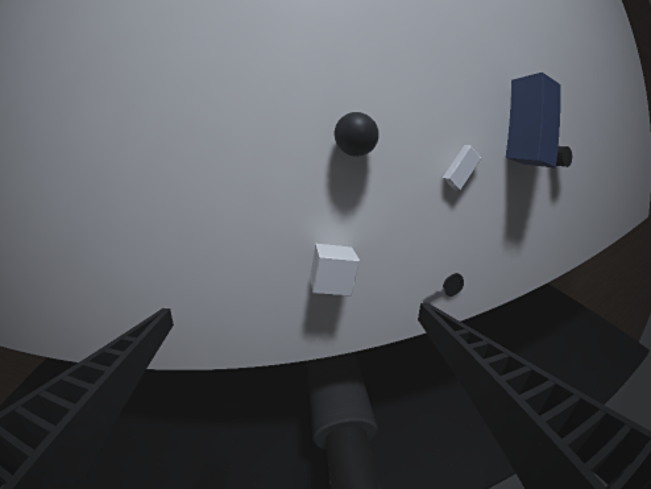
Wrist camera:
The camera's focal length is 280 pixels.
1. Along the approach direction, how far is the block at (461, 168) past the fingertips? I need it in centimetres. Round it. Tell me briefly.
13 cm or so.
2. How far must the end effector travel sideways and vertically to aim directly at the ball? I need it in centimetres. Round it. Answer in a sentence.
You'd go 5 cm right and 9 cm up.
3. vertical gripper-frame offset to the block at (461, 168)? I need it in centimetres. Round it. Answer in a sentence.
It's 6 cm up.
4. Depth estimate for the cap, please. I need it in centimetres. Round it. Tell me briefly.
Maybe 21 cm.
5. How far left/right must the TCP travel to sit in line with the point at (332, 143)? I need it in centimetres. Round it. Tell me briefly.
3 cm right, approximately.
